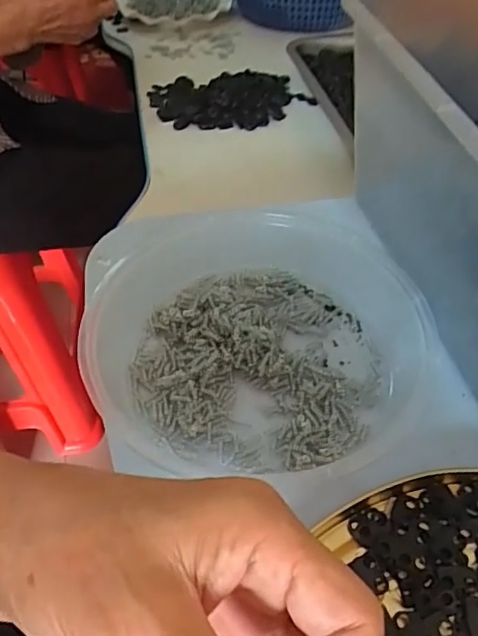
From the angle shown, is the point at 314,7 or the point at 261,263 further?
the point at 314,7

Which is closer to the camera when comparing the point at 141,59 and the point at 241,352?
the point at 241,352

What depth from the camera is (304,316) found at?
35.8 cm

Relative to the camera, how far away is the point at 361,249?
1.196 feet

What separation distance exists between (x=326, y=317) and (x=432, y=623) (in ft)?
0.595

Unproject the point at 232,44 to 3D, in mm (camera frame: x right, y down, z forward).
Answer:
(-10, -405, 818)

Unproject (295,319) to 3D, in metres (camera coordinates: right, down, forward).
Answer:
(0.037, 0.001, 0.356)

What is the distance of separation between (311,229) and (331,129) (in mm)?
346

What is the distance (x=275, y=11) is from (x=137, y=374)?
0.710 m

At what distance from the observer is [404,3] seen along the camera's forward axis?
1.190 feet

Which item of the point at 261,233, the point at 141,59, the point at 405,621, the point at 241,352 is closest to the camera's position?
the point at 405,621

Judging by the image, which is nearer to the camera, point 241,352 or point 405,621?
point 405,621

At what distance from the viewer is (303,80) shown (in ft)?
2.337

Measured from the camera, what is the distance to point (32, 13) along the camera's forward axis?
616 millimetres

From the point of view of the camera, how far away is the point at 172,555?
0.499ft

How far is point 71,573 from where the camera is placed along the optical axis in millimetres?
149

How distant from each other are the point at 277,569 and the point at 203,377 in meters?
0.170

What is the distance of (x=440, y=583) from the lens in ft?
0.828

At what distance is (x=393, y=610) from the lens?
25.0cm

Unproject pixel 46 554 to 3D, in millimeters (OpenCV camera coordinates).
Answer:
(-53, 65, 153)

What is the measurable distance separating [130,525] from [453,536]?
180 mm

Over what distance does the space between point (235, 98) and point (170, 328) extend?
0.426 meters

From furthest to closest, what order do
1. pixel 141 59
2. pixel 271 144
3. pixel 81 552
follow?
pixel 141 59, pixel 271 144, pixel 81 552
